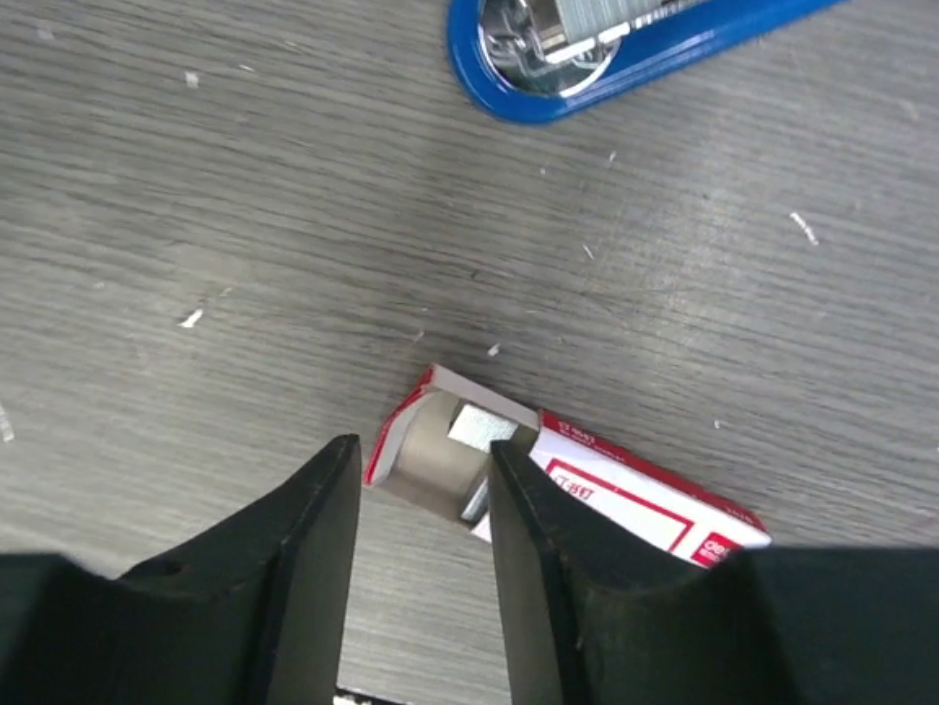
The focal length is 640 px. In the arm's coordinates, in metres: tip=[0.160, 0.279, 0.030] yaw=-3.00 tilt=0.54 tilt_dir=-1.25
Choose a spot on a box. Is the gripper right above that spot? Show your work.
Box: at (428, 459)
Where the gripper would land: (432, 416)
Gap right in the picture ≈ -0.001 m
Gap up in the picture ≈ -0.014 m
Picture right, in the arm's axes = (cos(yaw), sin(yaw)) = (cos(-3.00), sin(-3.00)) = (-0.990, -0.141)
Picture up, in the arm's axes = (-sin(yaw), cos(yaw)) = (0.141, -0.990)
Move = gap right × picture right + gap up × picture up = -0.001 × (-0.990, -0.141) + (-0.014) × (0.141, -0.990) = (-0.001, 0.014) m
Target = tip + move = (0.160, 0.279) + (-0.001, 0.014) = (0.159, 0.293) m
Distance to move = √((-0.001)² + 0.014²) = 0.014 m
Lined up (within 0.02 m)? 0.014 < 0.02, so yes
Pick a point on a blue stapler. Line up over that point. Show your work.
Blue stapler: at (541, 48)
Where the gripper would land: (432, 416)
Gap right in the picture ≈ 0.023 m
Gap up in the picture ≈ 0.084 m
Picture right, in the arm's axes = (cos(yaw), sin(yaw)) = (cos(-3.00), sin(-3.00)) = (-0.990, -0.141)
Picture up, in the arm's axes = (-sin(yaw), cos(yaw)) = (0.141, -0.990)
Move = gap right × picture right + gap up × picture up = 0.023 × (-0.990, -0.141) + 0.084 × (0.141, -0.990) = (-0.011, -0.086) m
Target = tip + move = (0.160, 0.279) + (-0.011, -0.086) = (0.149, 0.193) m
Distance to move = √((-0.011)² + (-0.086)²) = 0.087 m
Lined up before moving (within 0.02 m)? 0.087 ≥ 0.02, so no
